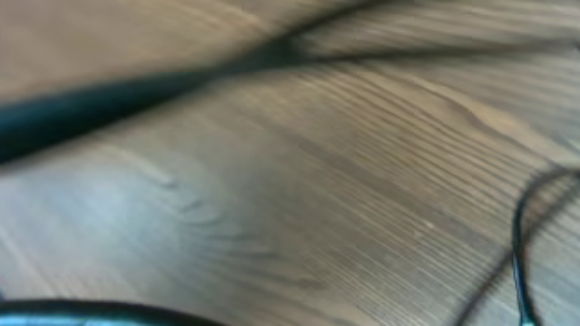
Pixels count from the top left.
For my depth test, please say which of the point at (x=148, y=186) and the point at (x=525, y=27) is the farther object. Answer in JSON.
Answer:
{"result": "point at (x=148, y=186)"}
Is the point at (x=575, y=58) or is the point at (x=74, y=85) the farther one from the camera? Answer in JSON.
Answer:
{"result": "point at (x=74, y=85)"}
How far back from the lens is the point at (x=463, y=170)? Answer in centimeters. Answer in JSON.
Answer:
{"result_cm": 35.5}
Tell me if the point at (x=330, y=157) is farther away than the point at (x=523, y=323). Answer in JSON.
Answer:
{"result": true}
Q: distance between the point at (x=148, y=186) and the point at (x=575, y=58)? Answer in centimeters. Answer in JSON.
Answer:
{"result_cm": 39.2}
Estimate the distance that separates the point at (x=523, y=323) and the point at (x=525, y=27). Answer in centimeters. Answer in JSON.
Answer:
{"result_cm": 17.3}
